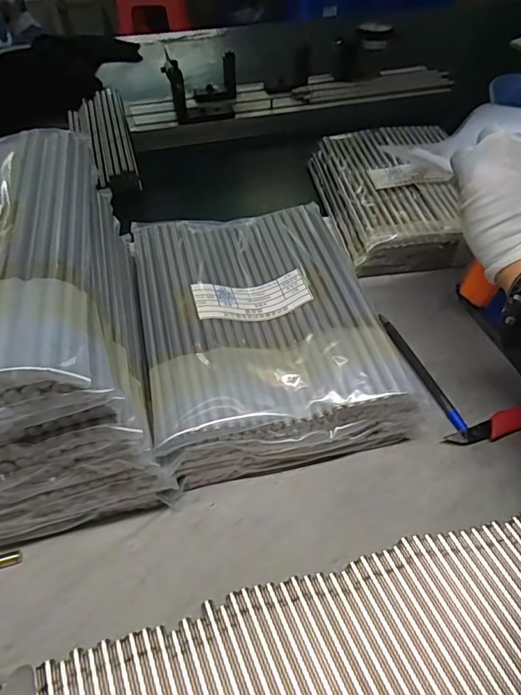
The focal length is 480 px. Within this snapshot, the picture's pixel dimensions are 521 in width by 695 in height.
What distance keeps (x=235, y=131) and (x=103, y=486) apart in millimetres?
556

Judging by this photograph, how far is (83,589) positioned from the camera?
1.025 feet

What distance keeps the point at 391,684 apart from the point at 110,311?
1.042 feet

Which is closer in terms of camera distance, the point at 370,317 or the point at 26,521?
the point at 26,521

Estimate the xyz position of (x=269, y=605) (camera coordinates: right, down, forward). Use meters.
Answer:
(0.005, 0.162, 0.304)

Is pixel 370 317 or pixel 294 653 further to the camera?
pixel 370 317

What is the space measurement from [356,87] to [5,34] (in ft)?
7.642

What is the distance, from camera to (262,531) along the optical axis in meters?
0.337

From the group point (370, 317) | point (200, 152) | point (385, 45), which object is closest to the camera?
point (370, 317)

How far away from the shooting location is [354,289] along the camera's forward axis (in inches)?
15.82

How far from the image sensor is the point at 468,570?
12.46 inches

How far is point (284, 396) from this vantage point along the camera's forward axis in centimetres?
34.1

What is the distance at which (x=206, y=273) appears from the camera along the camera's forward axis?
0.420 metres

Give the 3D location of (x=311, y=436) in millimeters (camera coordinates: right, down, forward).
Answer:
(36, 63, 344)

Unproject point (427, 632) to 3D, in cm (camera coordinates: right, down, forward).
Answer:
(10.1, 17.3, 29.4)

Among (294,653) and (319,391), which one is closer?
(294,653)

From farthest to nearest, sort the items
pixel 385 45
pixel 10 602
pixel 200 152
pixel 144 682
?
1. pixel 200 152
2. pixel 385 45
3. pixel 10 602
4. pixel 144 682

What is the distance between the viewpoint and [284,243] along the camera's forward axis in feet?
1.463

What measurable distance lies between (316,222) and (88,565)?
34.4 cm

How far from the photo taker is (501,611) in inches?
11.84

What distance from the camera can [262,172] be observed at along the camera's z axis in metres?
0.877

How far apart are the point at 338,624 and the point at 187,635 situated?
0.092 m

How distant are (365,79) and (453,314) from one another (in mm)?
451
